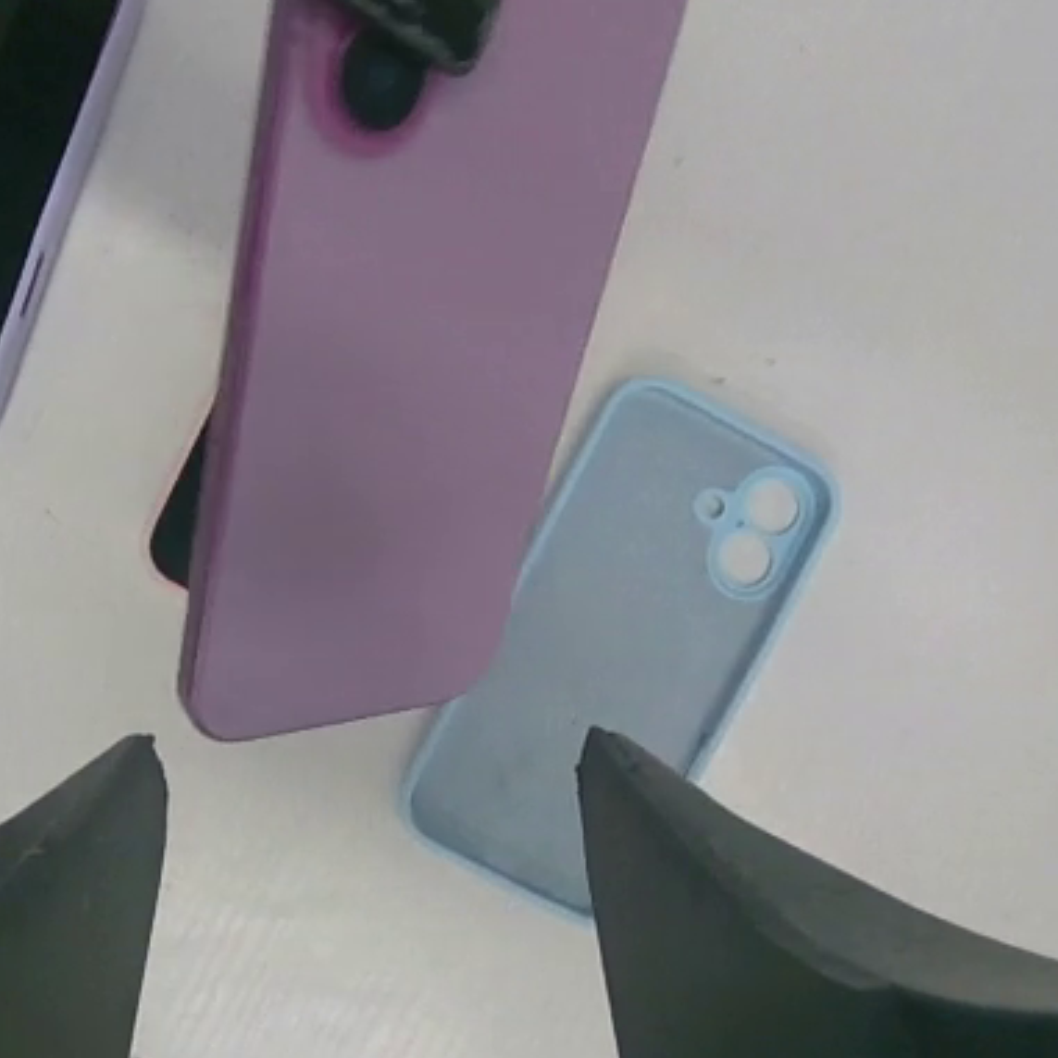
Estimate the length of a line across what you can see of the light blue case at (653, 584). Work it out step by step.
Physical size ≈ 15.1 cm
Edge pixels: (499, 873), (741, 423)
Apparent size = √((741 - 499)² + (873 - 423)²) = 511 px
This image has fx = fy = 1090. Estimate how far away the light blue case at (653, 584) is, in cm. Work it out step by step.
Depth = focal length · physical size / apparent size = 1090 · 15.1 / 511 = 32.2 cm
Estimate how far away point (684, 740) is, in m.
0.32
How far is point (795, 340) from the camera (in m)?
0.32
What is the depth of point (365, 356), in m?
0.17
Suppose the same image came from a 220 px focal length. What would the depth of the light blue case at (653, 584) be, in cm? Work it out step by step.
Depth = focal length · physical size / apparent size = 220 · 15.1 / 511 = 6.5 cm
